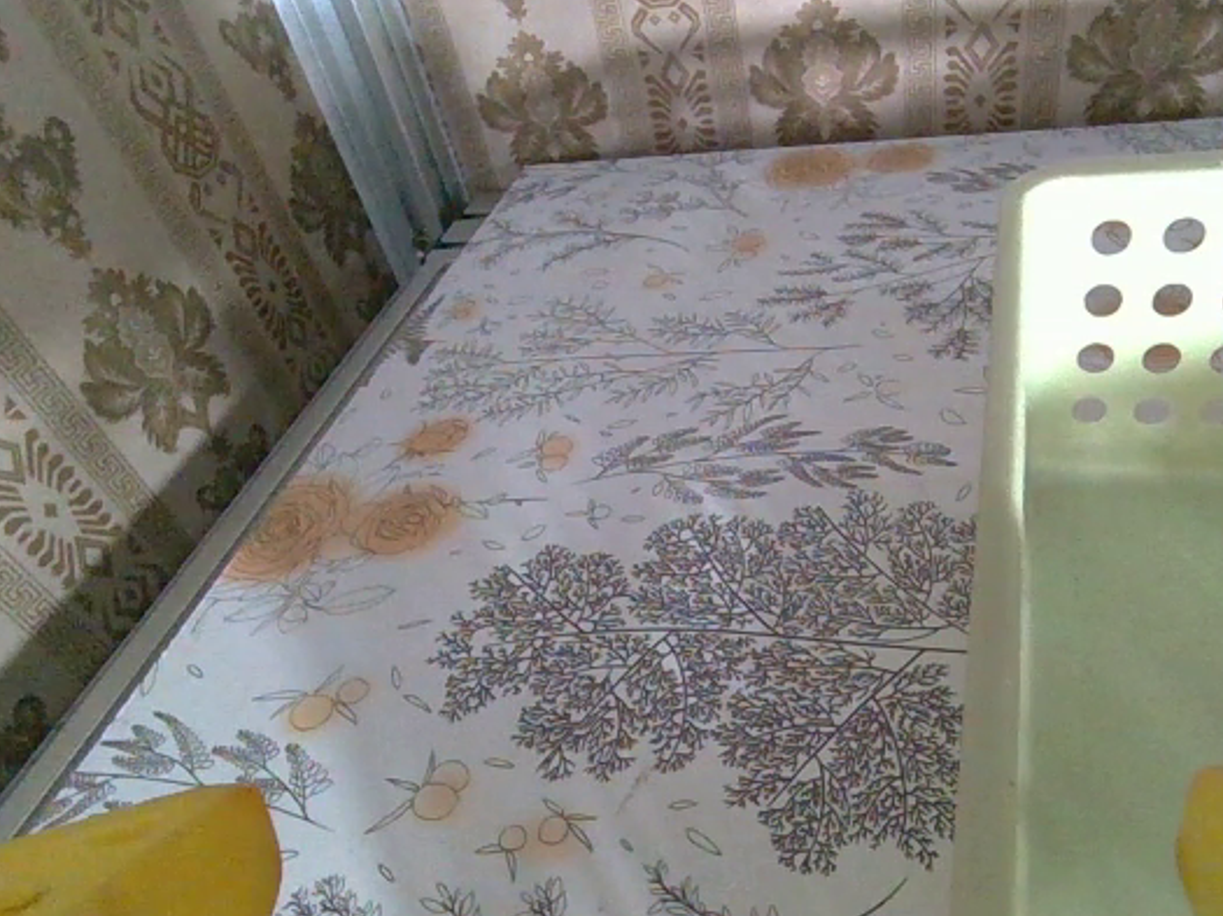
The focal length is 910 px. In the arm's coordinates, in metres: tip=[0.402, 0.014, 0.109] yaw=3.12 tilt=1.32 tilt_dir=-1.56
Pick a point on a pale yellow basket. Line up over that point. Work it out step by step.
Pale yellow basket: pixel (1207, 588)
Spot straight below the gripper: below the picture
Gap right in the picture ≈ 0.102 m
Gap up in the picture ≈ 0.094 m
Picture right, in the arm's axes = (cos(yaw), sin(yaw)) = (cos(3.12), sin(3.12)) = (-1.000, 0.022)
Picture up, in the arm's axes = (-sin(yaw), cos(yaw)) = (-0.022, -1.000)
Move = gap right × picture right + gap up × picture up = 0.102 × (-1.000, 0.022) + 0.094 × (-0.022, -1.000) = (-0.104, -0.092) m
Target = tip + move = (0.402, 0.014) + (-0.104, -0.092) = (0.298, -0.078) m
Length of the move = √((-0.104)² + (-0.092)²) = 0.139 m
Lined up before the move (within 0.02 m)? 0.139 ≥ 0.02, so no
